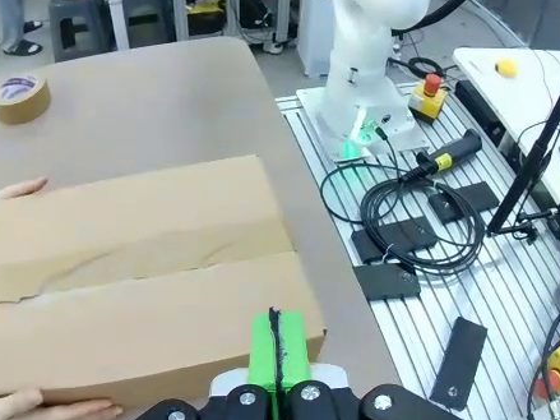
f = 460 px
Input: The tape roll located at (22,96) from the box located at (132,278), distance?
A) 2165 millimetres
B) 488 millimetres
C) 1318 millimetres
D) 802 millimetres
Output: B
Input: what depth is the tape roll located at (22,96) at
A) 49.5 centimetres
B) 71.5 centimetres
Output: B
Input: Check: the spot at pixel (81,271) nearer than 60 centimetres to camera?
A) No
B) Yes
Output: B
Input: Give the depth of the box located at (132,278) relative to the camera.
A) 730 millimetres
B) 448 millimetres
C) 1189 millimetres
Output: B
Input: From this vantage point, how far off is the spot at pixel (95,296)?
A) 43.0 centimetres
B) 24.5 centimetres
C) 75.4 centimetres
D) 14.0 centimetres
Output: A
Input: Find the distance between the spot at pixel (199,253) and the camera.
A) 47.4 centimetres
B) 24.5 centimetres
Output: A
